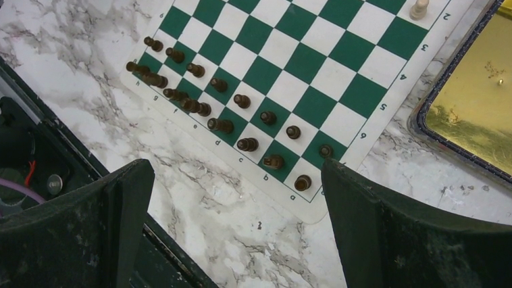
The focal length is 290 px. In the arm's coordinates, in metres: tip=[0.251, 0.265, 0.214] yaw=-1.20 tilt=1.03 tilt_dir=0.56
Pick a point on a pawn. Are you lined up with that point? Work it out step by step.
Pawn: at (418, 11)
Spot straight below the gripper: (294, 165)
Offset right in the image ≈ 0.133 m
Offset up in the image ≈ 0.154 m
Image right, in the arm's axes = (cos(yaw), sin(yaw)) = (cos(-1.20), sin(-1.20)) = (0.362, -0.932)
Image up, in the arm's axes = (-sin(yaw), cos(yaw)) = (0.932, 0.362)
Move = offset right × image right + offset up × image up = 0.133 × (0.362, -0.932) + 0.154 × (0.932, 0.362) = (0.192, -0.068) m
New position = tip + move = (0.251, 0.265) + (0.192, -0.068) = (0.443, 0.197) m
Length of the move = √(0.192² + (-0.068)²) = 0.204 m
Lined up (within 0.02 m)? 0.204 ≥ 0.02, so no
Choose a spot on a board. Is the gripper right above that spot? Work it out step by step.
Board: at (317, 47)
Spot straight below the gripper: (294, 165)
Offset right in the image ≈ 0.031 m
Offset up in the image ≈ 0.134 m
Image right, in the arm's axes = (cos(yaw), sin(yaw)) = (cos(-1.20), sin(-1.20)) = (0.362, -0.932)
Image up, in the arm's axes = (-sin(yaw), cos(yaw)) = (0.932, 0.362)
Move = offset right × image right + offset up × image up = 0.031 × (0.362, -0.932) + 0.134 × (0.932, 0.362) = (0.136, 0.020) m
New position = tip + move = (0.251, 0.265) + (0.136, 0.020) = (0.387, 0.285) m
Length of the move = √(0.136² + 0.020²) = 0.137 m
Lined up (within 0.02 m)? 0.137 ≥ 0.02, so no
